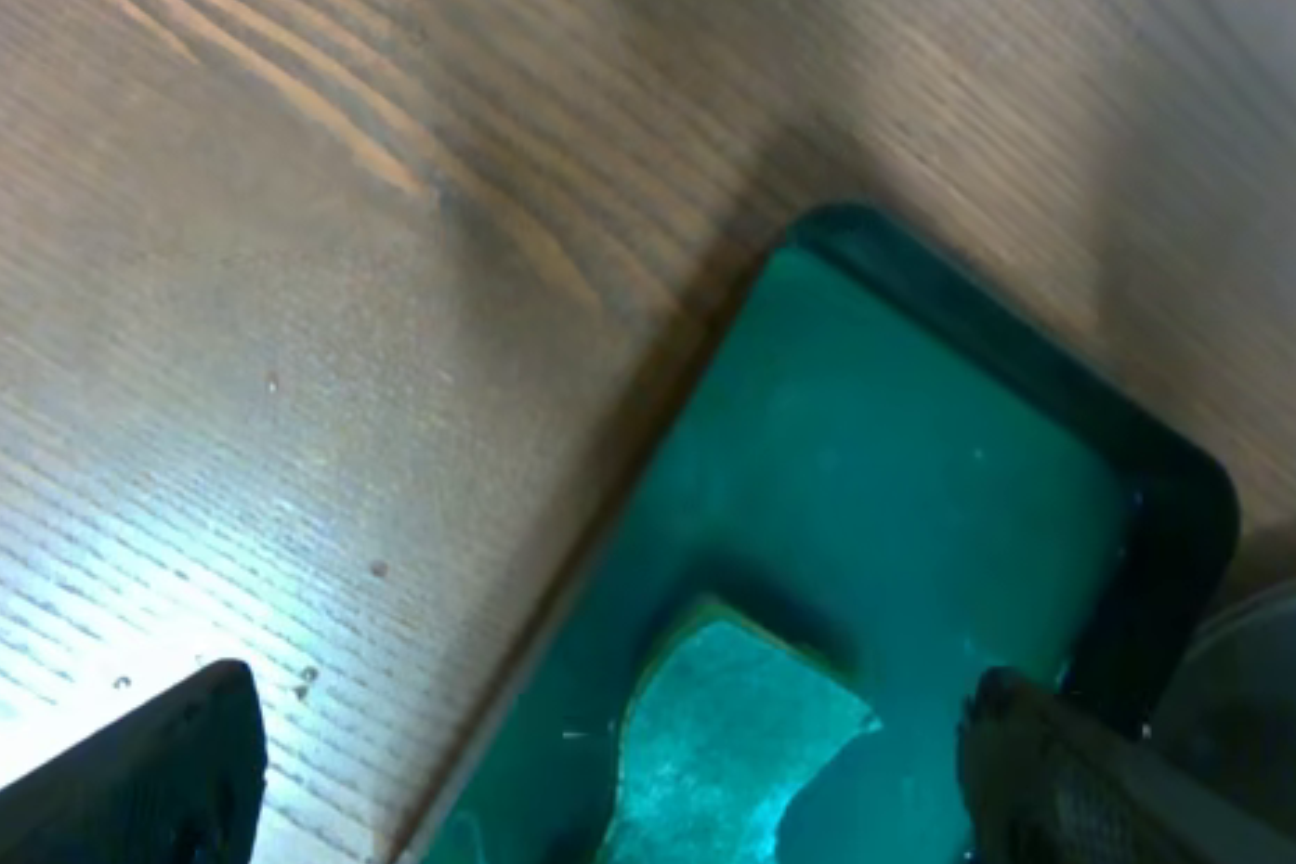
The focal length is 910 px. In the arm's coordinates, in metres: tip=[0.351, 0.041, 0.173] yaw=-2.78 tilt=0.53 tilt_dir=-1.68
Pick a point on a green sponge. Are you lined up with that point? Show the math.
Green sponge: at (734, 726)
Spot straight below the gripper: (449, 512)
Error right in the picture ≈ 0.080 m
Error up in the picture ≈ -0.061 m
Picture right, in the arm's axes = (cos(yaw), sin(yaw)) = (cos(-2.78), sin(-2.78)) = (-0.935, -0.354)
Picture up, in the arm's axes = (-sin(yaw), cos(yaw)) = (0.354, -0.935)
Move = error right · picture right + error up · picture up = 0.080 · (-0.935, -0.354) + (-0.061) · (0.354, -0.935) = (-0.096, 0.029) m
Target = tip + move = (0.351, 0.041) + (-0.096, 0.029) = (0.255, 0.070) m
Length of the move = √((-0.096)² + 0.029²) = 0.100 m
Lined up (within 0.02 m)? 0.100 ≥ 0.02, so no
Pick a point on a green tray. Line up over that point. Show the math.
Green tray: at (940, 422)
Spot straight below the gripper: (449, 512)
Error right in the picture ≈ 0.167 m
Error up in the picture ≈ 0.028 m
Picture right, in the arm's axes = (cos(yaw), sin(yaw)) = (cos(-2.78), sin(-2.78)) = (-0.935, -0.354)
Picture up, in the arm's axes = (-sin(yaw), cos(yaw)) = (0.354, -0.935)
Move = error right · picture right + error up · picture up = 0.167 · (-0.935, -0.354) + 0.028 · (0.354, -0.935) = (-0.146, -0.085) m
Target = tip + move = (0.351, 0.041) + (-0.146, -0.085) = (0.205, -0.044) m
Length of the move = √((-0.146)² + (-0.085)²) = 0.169 m
Lined up to begin with (within 0.02 m)? 0.169 ≥ 0.02, so no
